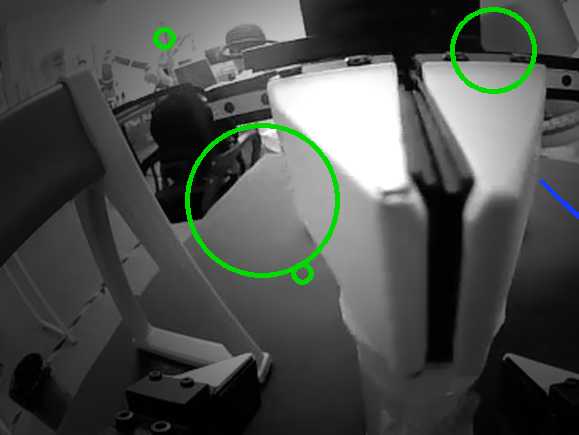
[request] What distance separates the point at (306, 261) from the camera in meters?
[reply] 0.40
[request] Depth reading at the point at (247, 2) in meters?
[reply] 4.76
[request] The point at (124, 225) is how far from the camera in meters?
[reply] 2.47
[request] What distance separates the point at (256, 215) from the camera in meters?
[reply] 0.52
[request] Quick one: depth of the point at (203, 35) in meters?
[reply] 5.32
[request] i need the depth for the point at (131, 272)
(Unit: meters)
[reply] 1.88
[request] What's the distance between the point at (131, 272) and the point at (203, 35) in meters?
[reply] 5.01
